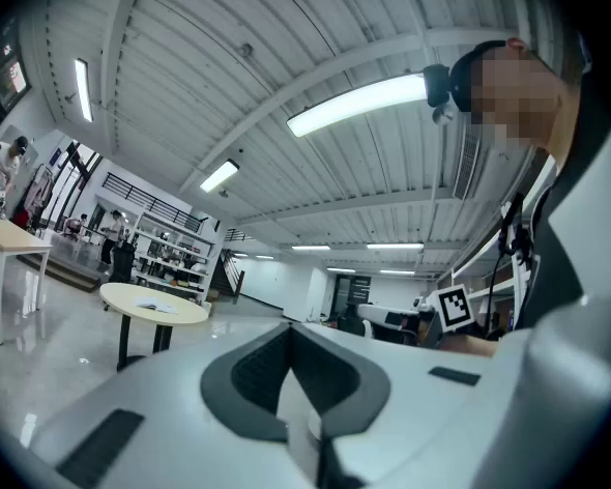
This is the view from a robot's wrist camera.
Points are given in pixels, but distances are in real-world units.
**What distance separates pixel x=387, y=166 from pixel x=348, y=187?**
Roughly 69.0 centimetres in a straight line.

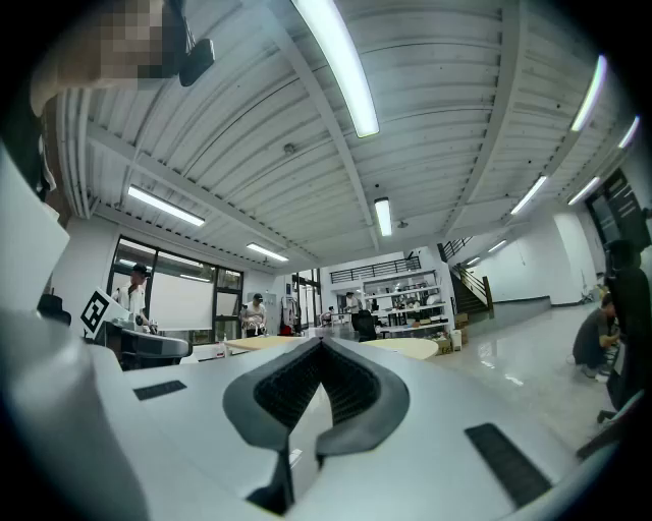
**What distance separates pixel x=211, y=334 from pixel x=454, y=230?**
Roughly 710.7 centimetres in a straight line.

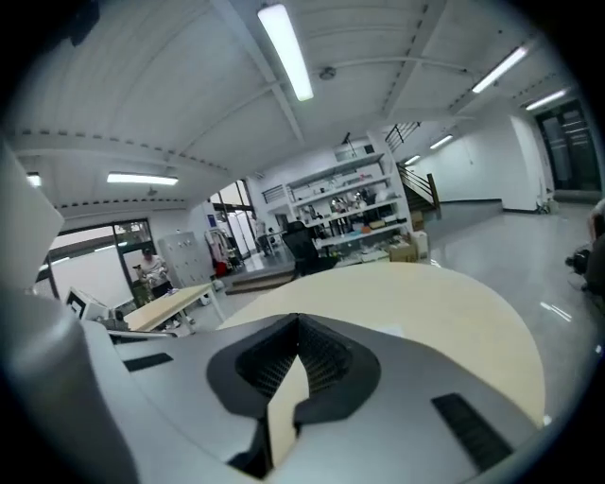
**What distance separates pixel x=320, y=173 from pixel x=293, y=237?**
Roughly 126.3 centimetres in a straight line.

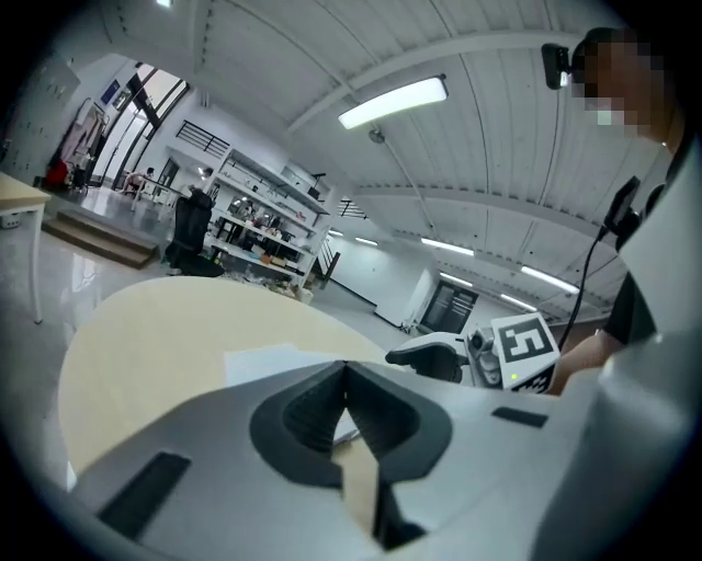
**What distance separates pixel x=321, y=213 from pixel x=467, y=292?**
Roughly 504.0 centimetres in a straight line.

